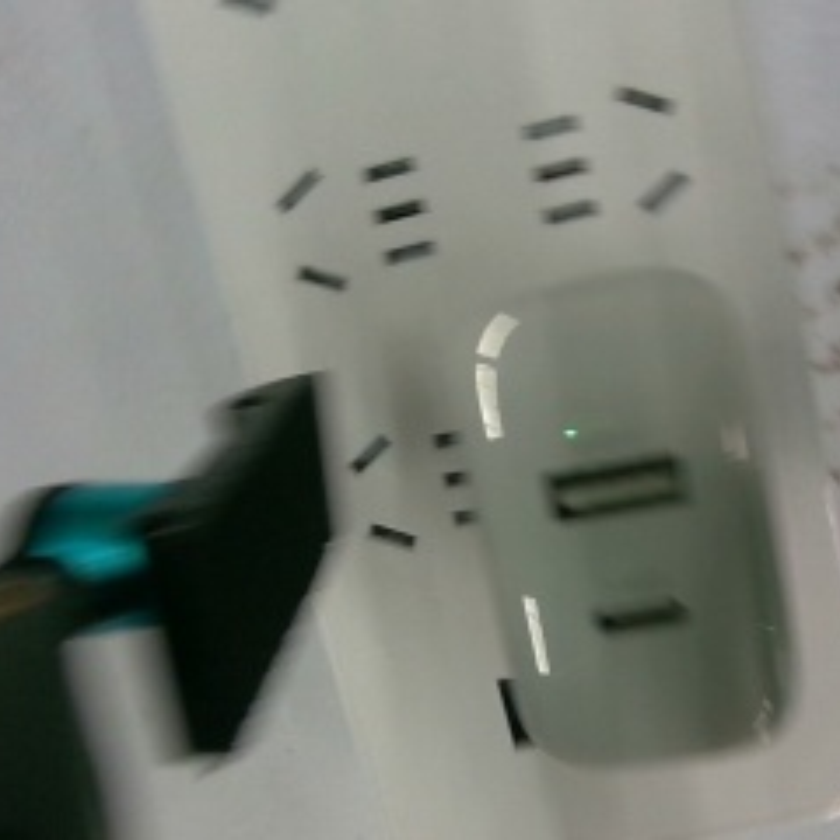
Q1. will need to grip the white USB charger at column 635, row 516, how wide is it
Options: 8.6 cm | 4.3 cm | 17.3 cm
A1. 4.3 cm

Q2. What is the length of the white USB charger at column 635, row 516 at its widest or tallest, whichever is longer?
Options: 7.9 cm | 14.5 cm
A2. 7.9 cm

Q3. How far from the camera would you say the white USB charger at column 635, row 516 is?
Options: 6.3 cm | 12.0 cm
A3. 12.0 cm

